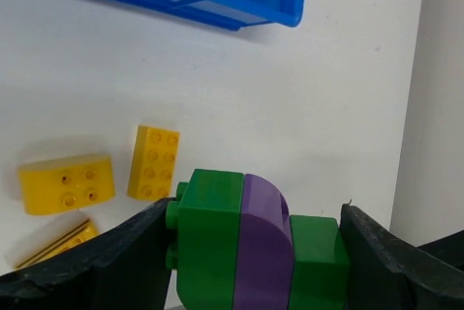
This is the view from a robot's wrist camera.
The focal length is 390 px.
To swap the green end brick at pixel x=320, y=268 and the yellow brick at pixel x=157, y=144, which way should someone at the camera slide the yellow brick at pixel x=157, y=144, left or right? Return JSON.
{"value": "right"}

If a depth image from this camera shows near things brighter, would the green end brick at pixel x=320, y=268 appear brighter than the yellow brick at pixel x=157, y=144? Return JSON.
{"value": "yes"}

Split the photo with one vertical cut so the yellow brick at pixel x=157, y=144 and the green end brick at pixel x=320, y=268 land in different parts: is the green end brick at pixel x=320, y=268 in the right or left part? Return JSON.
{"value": "right"}

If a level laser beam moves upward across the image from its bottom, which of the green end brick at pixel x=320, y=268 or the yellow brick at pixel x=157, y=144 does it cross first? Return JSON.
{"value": "the green end brick"}

